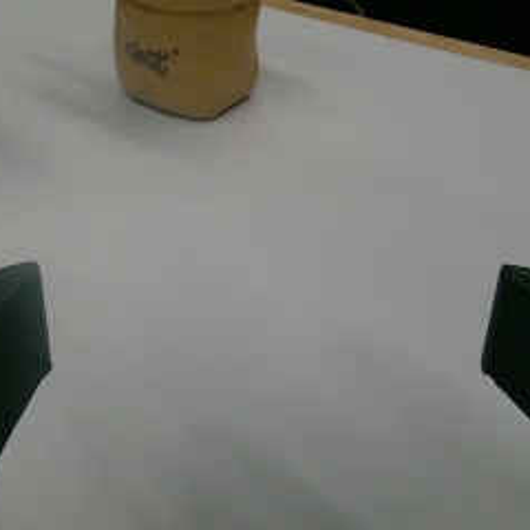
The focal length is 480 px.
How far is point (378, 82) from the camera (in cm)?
31.5
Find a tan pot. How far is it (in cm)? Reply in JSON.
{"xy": [186, 38], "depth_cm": 24.2}
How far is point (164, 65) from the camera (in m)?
0.254
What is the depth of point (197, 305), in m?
0.175
